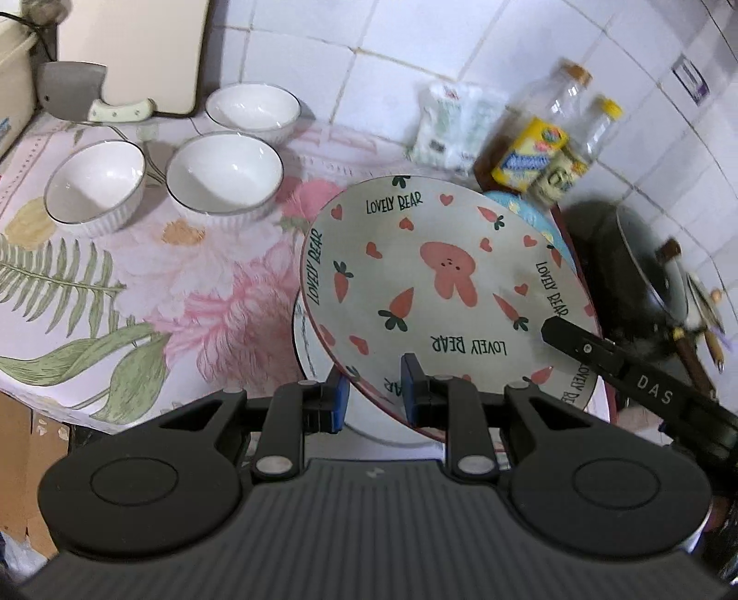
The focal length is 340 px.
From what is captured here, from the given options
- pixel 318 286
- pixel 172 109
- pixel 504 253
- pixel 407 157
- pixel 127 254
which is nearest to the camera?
pixel 318 286

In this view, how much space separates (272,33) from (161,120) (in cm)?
19.4

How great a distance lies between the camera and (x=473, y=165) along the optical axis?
50.5cm

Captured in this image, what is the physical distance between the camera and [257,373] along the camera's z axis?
27.7 cm

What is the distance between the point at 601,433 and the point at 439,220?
0.192 m

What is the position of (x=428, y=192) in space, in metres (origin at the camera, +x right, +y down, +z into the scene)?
(0.040, -0.066, 0.237)

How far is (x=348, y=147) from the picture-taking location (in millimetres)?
471

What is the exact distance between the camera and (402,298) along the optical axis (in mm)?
199

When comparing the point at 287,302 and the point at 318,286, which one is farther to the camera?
the point at 287,302

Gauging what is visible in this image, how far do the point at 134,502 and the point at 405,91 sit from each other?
52.4 cm

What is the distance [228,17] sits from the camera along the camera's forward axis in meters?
0.326

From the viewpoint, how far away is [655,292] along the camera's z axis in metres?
0.414

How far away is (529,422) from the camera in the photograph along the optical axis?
0.074m

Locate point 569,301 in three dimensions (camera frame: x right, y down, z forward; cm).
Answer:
(13.8, 1.2, 21.3)

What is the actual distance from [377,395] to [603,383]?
0.452 meters

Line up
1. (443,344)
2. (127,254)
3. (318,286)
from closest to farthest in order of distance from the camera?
(318,286) < (443,344) < (127,254)

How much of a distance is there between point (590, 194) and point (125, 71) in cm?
84.6

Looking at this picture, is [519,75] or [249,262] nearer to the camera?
[249,262]

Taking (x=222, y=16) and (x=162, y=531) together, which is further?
(x=222, y=16)

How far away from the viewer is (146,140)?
13.96 inches

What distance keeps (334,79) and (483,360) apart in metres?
0.431

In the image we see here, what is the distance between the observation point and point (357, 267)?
0.197 metres

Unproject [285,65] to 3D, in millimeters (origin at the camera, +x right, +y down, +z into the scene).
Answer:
(-123, -309, 404)
